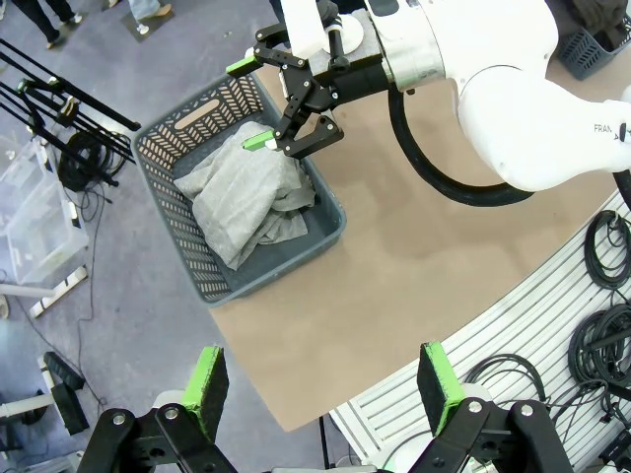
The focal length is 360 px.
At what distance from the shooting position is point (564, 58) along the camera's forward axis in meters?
0.564

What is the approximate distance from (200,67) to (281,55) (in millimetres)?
1612

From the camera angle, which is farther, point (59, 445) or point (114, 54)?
point (114, 54)

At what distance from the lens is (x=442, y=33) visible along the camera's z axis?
0.868 ft

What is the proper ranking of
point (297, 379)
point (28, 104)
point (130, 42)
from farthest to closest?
point (130, 42)
point (28, 104)
point (297, 379)

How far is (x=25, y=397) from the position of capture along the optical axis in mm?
1511

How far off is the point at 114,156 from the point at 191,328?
987 mm

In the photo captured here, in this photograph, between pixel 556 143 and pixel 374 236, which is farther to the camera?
pixel 374 236

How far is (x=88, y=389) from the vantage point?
1476 millimetres

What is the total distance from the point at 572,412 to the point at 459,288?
1.582 ft

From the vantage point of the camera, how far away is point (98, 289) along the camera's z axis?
1.547 meters

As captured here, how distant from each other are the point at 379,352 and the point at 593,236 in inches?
22.62

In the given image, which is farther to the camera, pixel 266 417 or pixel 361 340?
pixel 266 417

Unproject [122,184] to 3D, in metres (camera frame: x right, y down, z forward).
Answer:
(-0.970, -0.270, 1.609)

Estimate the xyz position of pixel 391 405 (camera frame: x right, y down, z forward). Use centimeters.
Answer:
(15.4, 33.5, 65.0)

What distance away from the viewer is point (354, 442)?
2.126 ft

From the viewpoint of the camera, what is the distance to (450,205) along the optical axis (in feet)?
1.835

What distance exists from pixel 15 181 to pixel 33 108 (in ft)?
3.893

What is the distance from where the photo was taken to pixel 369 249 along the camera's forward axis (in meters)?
0.562

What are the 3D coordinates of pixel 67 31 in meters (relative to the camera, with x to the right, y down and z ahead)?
(-1.879, -1.574, 1.897)

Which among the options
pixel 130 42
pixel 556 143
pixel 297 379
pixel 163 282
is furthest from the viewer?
pixel 130 42

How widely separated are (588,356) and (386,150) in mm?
626

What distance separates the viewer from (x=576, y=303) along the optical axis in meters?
0.639
